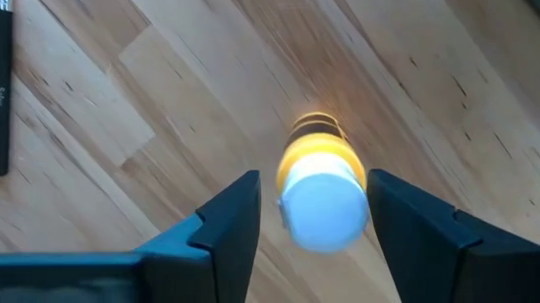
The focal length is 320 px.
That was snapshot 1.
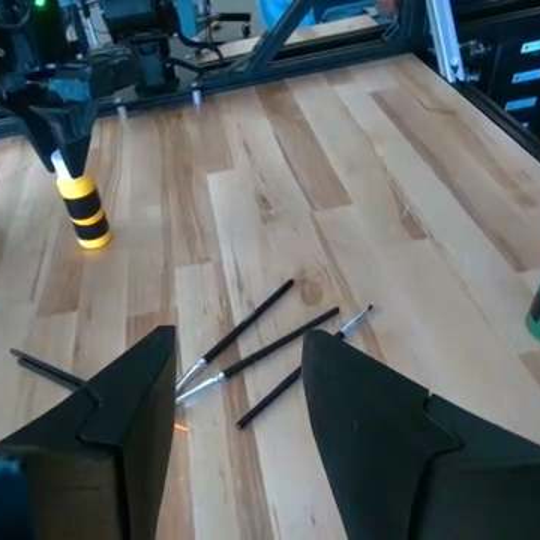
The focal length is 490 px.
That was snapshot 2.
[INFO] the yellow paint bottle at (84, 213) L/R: Left
